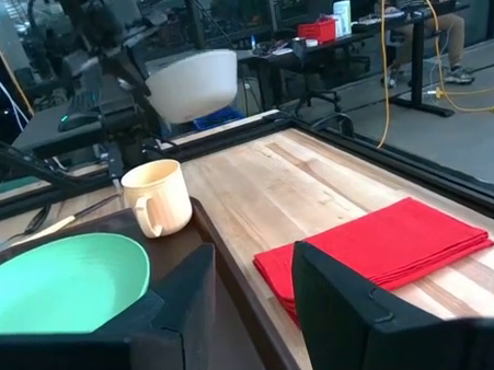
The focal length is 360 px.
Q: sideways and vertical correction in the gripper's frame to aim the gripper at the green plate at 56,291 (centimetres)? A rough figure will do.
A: Go 22 centimetres left and 22 centimetres down.
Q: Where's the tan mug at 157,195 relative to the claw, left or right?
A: That's left.
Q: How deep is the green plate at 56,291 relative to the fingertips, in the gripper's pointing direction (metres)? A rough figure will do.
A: Roughly 0.28 metres.
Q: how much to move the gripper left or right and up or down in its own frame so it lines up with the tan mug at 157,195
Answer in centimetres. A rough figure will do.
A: It's 9 centimetres left and 11 centimetres down in the gripper's frame.
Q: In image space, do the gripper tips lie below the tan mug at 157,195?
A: Yes.
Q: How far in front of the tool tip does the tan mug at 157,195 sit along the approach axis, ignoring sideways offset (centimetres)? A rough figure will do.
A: That'd be 35 centimetres.
